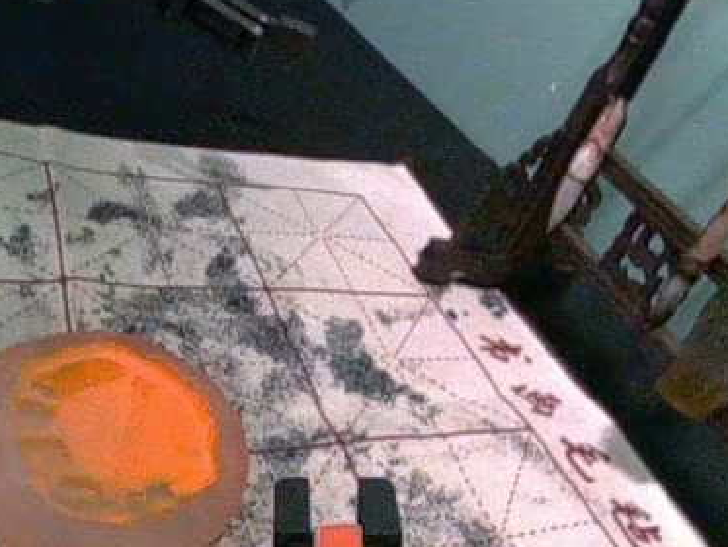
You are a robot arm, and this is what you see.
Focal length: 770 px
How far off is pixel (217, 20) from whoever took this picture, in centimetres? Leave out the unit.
35.7
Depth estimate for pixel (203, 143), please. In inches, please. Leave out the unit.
19.0
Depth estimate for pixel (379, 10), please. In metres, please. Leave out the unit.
0.787
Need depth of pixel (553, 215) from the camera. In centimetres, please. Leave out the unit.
40.7
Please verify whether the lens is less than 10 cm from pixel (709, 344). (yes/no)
No.
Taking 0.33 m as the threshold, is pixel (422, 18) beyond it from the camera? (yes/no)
Yes.
